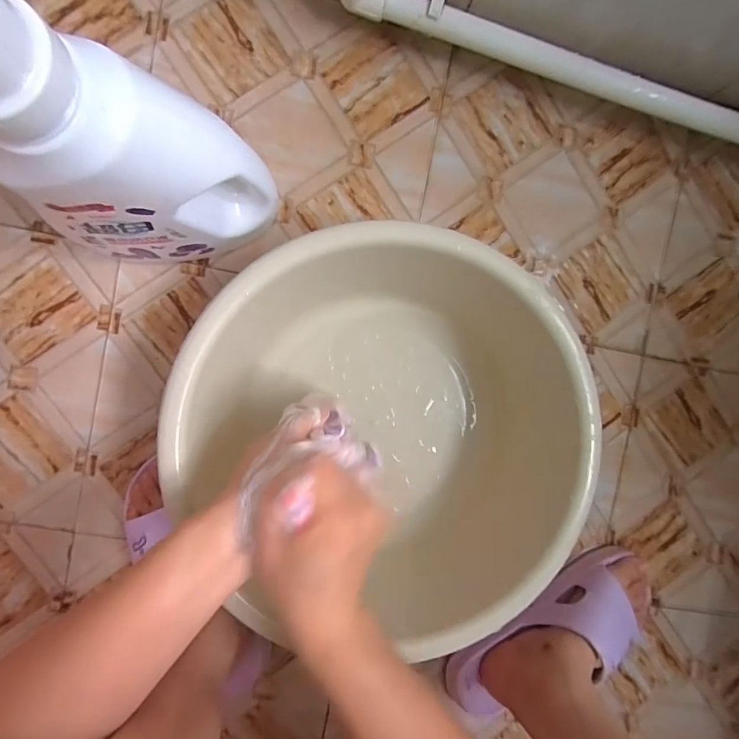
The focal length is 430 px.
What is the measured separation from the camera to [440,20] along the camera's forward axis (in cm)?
40.7

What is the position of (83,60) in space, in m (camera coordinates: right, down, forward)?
(-0.143, -0.154, 0.217)

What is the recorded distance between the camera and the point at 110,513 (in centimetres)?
46.4

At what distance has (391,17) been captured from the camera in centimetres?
41.0

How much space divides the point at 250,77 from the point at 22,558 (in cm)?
55.1

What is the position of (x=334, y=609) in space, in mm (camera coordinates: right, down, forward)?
(-21, 144, 259)

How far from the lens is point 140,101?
0.238 m

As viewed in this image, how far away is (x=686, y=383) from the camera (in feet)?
1.716

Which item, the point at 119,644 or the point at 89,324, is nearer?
the point at 119,644

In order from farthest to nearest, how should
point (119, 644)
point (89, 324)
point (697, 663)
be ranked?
1. point (697, 663)
2. point (89, 324)
3. point (119, 644)

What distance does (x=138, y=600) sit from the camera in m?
0.256

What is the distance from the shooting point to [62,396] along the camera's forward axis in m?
0.448

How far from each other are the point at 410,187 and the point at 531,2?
0.689ft

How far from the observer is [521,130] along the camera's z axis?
48.1 cm

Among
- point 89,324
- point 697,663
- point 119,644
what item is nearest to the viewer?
point 119,644

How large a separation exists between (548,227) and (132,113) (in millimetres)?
426

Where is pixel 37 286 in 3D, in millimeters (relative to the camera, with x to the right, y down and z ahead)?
(-336, -84, 440)

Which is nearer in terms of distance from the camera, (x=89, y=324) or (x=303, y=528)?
(x=303, y=528)

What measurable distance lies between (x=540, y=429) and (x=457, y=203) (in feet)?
0.859

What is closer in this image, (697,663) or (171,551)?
(171,551)

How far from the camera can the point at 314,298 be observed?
0.472 meters

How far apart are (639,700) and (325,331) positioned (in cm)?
59.4

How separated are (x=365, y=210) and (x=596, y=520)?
0.456m
